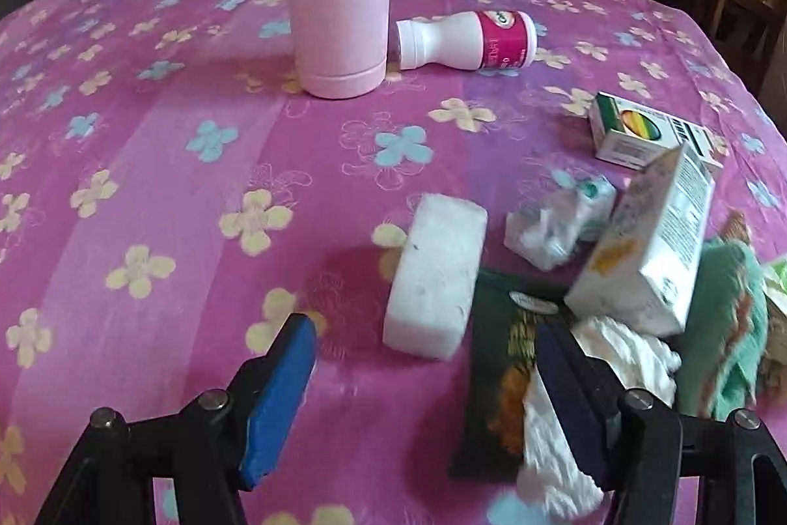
How far into the scene is the white tissue seen at (551, 481), counting from the camera in inches? -> 4.1 inches.
Would a 0.73 inches slot accommodate the white sponge block seen at (431, 292) widthwise? Answer yes or no. -> No.
Camera-to-small bottle seen at (468, 40) range in inches? -> 10.9 inches.
